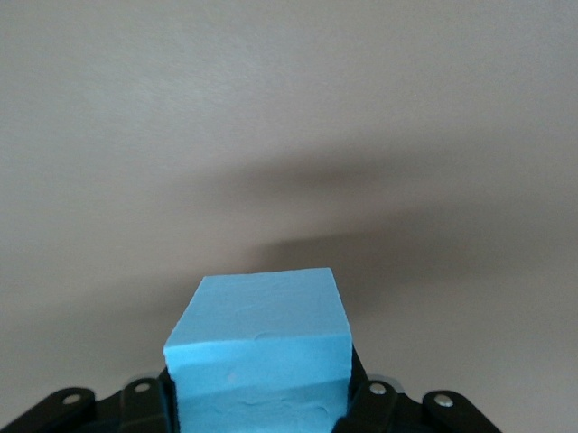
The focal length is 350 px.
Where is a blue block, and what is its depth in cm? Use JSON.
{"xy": [257, 349], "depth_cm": 11.2}
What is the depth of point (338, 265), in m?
0.27
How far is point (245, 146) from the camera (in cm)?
23.9
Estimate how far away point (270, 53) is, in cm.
22.3
